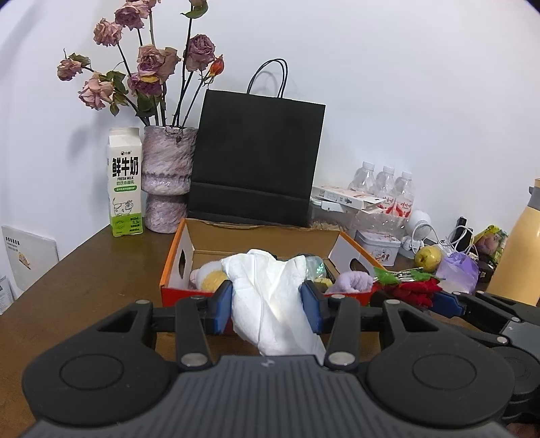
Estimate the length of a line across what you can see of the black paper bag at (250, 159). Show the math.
Physical size ≈ 25.2 cm
Edge pixels: (194, 151), (315, 169)
Size in pixels = sqrt((315 - 194)^2 + (169 - 151)^2) = 122 px
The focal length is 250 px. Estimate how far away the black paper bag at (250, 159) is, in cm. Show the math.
Distance = focal length * physical size / size in pixels = 250 * 25.2 / 122 = 51.6 cm
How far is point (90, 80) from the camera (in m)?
0.32
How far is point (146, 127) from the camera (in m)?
0.46
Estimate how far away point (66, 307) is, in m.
0.26
